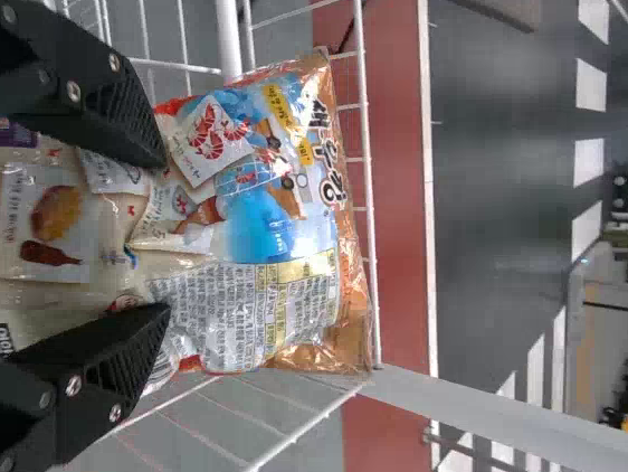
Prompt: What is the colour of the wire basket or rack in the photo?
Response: The wire rack is white.

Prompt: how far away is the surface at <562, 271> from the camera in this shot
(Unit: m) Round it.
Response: 4.8

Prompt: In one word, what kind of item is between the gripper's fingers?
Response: Packaging

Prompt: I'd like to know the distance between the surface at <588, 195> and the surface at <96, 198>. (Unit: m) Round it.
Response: 6.3

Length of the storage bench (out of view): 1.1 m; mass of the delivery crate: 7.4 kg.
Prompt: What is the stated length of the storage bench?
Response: 1.1 m

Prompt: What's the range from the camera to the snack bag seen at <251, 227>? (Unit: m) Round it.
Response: 0.2

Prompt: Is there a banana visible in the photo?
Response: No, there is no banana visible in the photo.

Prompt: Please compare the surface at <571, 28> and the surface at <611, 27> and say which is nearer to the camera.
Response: surface at <571, 28>

